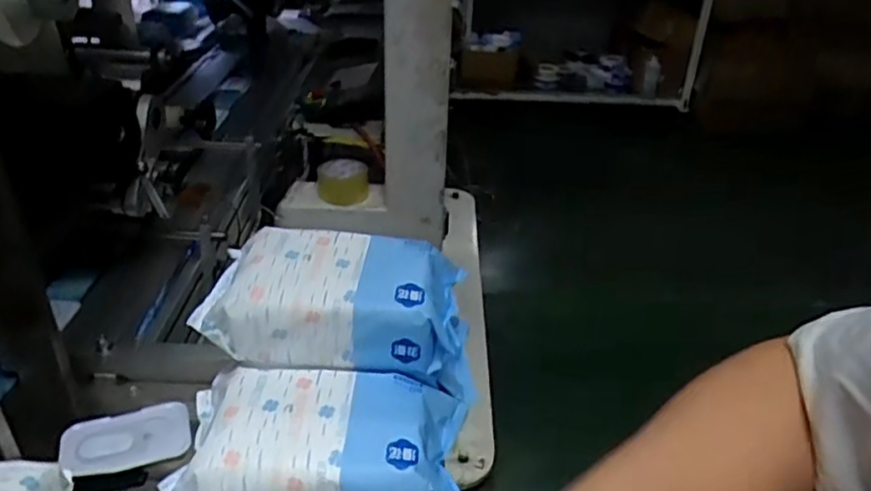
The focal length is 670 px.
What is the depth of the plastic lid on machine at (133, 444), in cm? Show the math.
Endpoints: (58, 457), (190, 426)
True size ≈ 11.3 cm
Size in the image = √((190 − 58)² + (457 − 426)²) = 136 px
Distance = focal length × true size ÷ size in the image = 670 × 11.3 ÷ 136 = 55.7 cm
